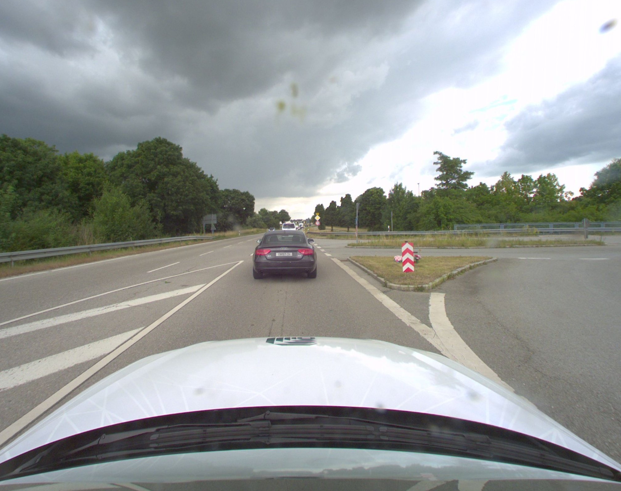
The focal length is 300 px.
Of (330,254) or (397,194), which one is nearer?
(330,254)

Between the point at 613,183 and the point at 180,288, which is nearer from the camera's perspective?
the point at 180,288

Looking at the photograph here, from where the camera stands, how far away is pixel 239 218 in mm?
65536

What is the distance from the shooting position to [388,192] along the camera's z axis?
53.7 metres

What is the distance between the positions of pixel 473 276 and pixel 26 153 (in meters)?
36.0

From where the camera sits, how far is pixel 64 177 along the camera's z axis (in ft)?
104

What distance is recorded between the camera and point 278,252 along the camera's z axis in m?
7.89

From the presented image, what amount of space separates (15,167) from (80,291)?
84.3ft

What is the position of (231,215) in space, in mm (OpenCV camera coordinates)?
(-17542, -6517, 64073)

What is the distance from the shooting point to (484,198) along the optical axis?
53.6 metres

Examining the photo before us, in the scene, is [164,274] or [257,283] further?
[164,274]

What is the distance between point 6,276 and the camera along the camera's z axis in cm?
887

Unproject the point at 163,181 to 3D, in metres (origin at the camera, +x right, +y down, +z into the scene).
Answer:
(-17.86, -7.57, 34.52)

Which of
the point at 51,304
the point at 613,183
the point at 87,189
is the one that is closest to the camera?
the point at 51,304

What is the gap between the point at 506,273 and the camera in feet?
32.0

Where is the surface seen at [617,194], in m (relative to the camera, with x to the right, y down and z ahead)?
(36.23, -6.19, 38.49)

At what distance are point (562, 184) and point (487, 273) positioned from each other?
5536 centimetres

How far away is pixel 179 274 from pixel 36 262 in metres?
6.75

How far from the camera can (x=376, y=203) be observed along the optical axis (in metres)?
59.7

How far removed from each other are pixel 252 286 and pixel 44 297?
15.2 ft

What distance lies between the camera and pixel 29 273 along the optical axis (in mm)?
9648

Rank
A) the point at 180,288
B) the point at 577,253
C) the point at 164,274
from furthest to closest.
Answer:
the point at 577,253 → the point at 164,274 → the point at 180,288

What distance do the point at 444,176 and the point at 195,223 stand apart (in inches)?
1298
